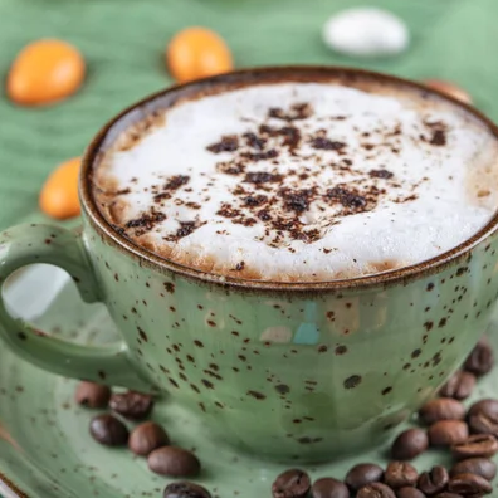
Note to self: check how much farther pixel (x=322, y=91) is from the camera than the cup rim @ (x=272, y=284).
By about 6.2 centimeters.
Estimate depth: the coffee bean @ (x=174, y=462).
Looks like 31.9 centimeters.
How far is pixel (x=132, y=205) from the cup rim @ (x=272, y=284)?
That's roughly 4.1 centimeters.
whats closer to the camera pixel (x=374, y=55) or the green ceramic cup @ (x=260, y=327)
The nearer one is the green ceramic cup @ (x=260, y=327).
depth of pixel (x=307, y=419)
About 31.1 centimeters from the camera.
